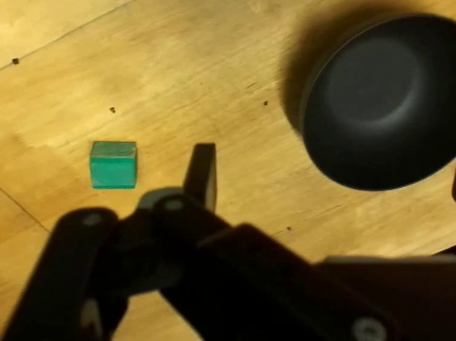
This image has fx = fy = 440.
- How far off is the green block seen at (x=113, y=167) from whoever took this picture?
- 0.416 m
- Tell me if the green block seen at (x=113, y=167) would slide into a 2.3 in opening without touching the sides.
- Yes
